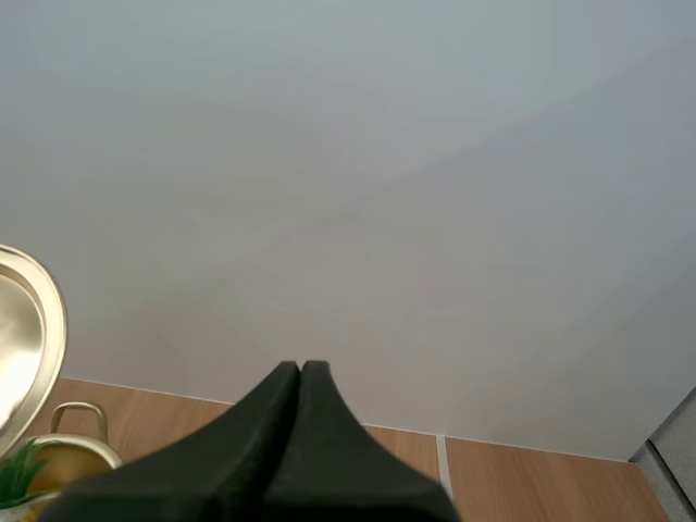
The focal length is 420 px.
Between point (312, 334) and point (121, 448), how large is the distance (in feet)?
0.853

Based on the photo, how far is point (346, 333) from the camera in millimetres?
467

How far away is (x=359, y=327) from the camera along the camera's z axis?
1.513ft

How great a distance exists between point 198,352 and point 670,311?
514 millimetres

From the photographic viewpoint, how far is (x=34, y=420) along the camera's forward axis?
9.32 inches

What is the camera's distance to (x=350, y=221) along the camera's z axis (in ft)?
1.272

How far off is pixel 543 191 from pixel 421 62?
15.0cm

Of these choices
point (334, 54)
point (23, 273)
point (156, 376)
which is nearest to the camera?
point (23, 273)

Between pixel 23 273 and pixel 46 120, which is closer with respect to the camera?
pixel 23 273

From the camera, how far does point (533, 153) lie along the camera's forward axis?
0.339 m

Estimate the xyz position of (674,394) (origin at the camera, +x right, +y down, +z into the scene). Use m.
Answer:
(0.375, 0.149, 0.483)

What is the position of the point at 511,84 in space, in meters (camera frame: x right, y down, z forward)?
(0.119, -0.135, 0.311)

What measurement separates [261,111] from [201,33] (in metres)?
0.068

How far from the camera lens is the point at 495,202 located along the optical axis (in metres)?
0.366

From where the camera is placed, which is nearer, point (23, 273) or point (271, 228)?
point (23, 273)

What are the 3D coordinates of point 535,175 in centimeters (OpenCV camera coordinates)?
(15.4, -7.5, 34.9)

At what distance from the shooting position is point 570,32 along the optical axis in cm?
28.9

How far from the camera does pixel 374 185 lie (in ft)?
1.198

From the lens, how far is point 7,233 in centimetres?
42.7

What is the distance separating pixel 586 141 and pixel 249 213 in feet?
0.956

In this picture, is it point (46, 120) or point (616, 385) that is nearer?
point (46, 120)

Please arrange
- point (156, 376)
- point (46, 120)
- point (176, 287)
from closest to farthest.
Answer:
point (46, 120)
point (176, 287)
point (156, 376)

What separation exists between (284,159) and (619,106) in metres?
0.264
